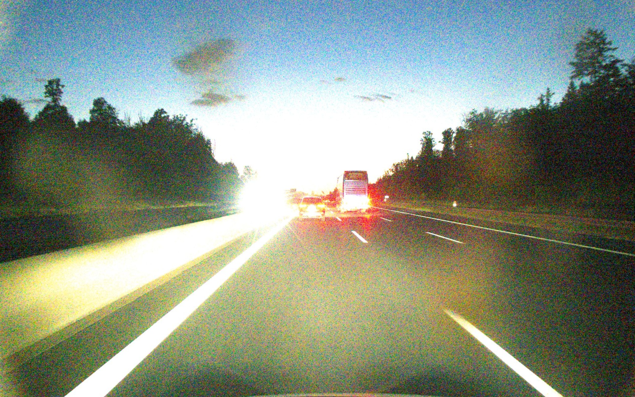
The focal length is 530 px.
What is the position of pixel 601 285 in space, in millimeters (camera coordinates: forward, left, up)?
(9615, -5027, -1538)

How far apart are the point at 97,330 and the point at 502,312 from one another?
513 cm

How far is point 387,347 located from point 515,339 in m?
1.48

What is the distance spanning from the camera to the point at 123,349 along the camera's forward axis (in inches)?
207

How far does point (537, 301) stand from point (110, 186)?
242 ft

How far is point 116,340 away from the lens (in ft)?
18.3

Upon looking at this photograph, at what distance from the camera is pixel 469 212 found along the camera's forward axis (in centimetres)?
4491

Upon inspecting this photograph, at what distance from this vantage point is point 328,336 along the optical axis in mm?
5959

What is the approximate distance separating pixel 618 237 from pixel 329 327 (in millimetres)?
19865

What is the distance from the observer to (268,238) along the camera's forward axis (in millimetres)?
19583

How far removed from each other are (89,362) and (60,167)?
69359 mm

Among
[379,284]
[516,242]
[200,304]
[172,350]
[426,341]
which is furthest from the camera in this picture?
[516,242]

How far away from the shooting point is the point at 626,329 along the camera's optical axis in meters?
6.39

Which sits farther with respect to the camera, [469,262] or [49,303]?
[469,262]

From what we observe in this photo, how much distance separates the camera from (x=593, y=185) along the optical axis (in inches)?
1408

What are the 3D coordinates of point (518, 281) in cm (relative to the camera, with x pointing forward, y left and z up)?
(997, -365, -153)

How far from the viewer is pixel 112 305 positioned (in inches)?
293

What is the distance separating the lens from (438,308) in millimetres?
7383

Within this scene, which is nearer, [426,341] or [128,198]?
[426,341]

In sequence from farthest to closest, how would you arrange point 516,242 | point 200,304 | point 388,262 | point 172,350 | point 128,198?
1. point 128,198
2. point 516,242
3. point 388,262
4. point 200,304
5. point 172,350

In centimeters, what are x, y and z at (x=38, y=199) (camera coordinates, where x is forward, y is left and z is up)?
(4844, 2581, -41)

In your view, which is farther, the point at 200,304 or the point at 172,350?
the point at 200,304

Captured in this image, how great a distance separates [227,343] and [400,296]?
3.42m
